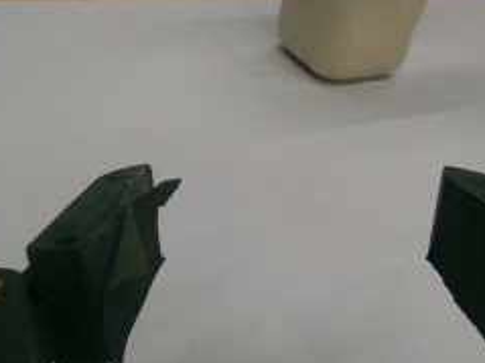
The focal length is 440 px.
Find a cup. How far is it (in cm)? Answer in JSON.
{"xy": [356, 23], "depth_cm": 28.2}
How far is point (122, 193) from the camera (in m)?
0.09
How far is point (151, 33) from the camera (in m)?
0.33
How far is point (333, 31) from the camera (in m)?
0.29
